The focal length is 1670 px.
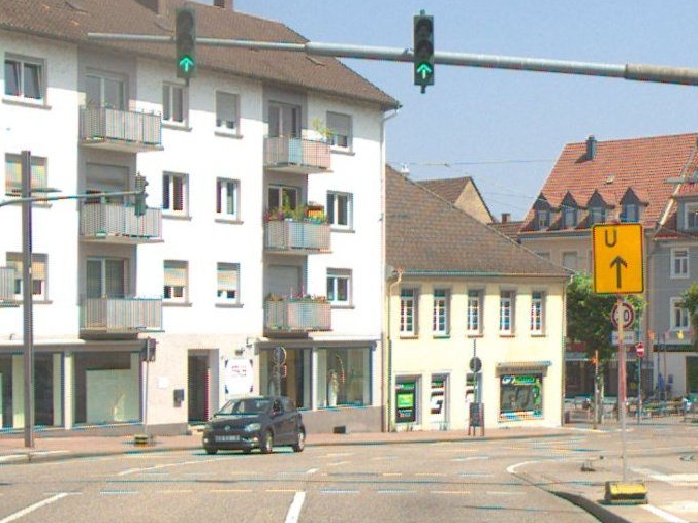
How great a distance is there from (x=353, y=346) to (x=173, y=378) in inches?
412

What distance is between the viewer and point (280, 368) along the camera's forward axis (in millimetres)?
56473

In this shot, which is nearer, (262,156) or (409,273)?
(262,156)

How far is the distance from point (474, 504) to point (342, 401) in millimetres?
47965

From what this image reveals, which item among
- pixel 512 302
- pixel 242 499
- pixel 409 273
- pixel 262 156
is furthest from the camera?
pixel 512 302

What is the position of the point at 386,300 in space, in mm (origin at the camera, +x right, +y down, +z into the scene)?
(1507, 1495, 66476)

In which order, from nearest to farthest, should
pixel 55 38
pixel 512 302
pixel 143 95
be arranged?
1. pixel 55 38
2. pixel 143 95
3. pixel 512 302

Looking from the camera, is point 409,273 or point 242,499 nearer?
point 242,499

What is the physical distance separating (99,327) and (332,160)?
48.1 ft

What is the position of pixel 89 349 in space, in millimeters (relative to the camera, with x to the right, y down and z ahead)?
(-8122, 2644, 52681)

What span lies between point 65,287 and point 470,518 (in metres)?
36.3

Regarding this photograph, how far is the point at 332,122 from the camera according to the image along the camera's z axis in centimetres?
6417

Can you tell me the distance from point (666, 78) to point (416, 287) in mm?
46078

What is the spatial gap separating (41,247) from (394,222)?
897 inches

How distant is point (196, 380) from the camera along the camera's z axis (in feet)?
192

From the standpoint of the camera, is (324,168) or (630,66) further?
(324,168)

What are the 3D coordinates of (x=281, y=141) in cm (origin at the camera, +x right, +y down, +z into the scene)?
(-239, -405, 5991)

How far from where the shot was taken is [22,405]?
51.7 meters

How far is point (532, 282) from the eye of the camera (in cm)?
7411

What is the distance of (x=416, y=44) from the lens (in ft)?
71.2

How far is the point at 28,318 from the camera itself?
44.2 meters

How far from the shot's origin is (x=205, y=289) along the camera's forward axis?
5754 centimetres

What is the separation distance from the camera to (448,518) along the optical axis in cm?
1720
